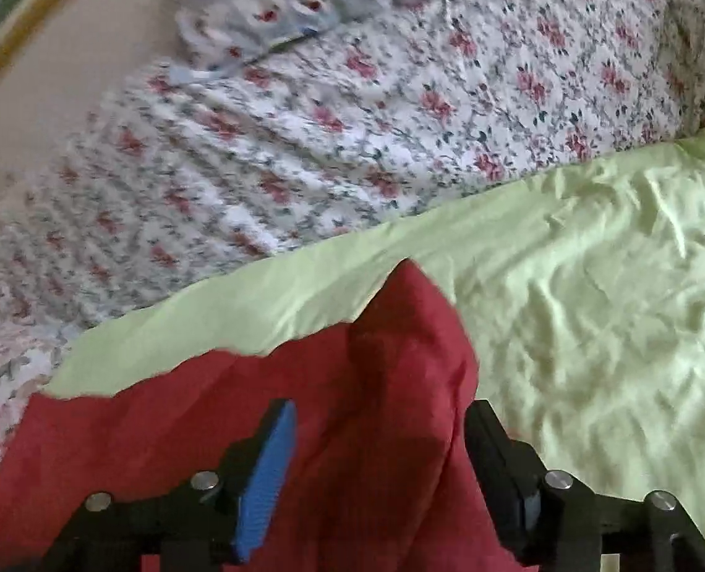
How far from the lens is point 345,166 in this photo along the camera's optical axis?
1.601 feet

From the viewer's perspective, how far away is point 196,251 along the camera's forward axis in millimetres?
544

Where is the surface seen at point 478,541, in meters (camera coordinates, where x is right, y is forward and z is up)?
(0.042, 0.102, -0.086)

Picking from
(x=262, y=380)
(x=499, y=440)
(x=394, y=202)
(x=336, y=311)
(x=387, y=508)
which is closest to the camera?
(x=499, y=440)

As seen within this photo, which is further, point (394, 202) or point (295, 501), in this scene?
point (394, 202)

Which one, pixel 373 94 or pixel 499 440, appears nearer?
pixel 499 440

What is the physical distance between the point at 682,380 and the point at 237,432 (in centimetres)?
28.1

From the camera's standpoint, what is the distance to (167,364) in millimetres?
459

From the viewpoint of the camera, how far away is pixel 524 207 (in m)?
0.434

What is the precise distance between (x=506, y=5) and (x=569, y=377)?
0.530 meters

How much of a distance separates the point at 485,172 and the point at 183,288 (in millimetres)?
491

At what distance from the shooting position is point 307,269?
50.2cm

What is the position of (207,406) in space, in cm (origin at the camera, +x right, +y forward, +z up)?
(-9.2, 21.9, -7.4)

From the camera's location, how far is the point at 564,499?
6.2cm

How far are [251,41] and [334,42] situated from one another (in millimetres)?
118

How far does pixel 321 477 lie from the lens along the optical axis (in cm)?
14.8

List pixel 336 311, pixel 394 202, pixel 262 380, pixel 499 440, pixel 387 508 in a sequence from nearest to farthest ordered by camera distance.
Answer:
pixel 499 440 → pixel 387 508 → pixel 262 380 → pixel 336 311 → pixel 394 202

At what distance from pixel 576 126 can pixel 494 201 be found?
18.4cm

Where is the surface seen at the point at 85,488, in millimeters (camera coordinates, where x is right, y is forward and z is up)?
(-198, 197, -143)

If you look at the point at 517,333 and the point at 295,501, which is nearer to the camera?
the point at 295,501

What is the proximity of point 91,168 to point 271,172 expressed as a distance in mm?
305

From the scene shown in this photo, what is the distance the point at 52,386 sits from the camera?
1.709 ft

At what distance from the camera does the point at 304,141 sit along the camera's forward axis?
0.468 m
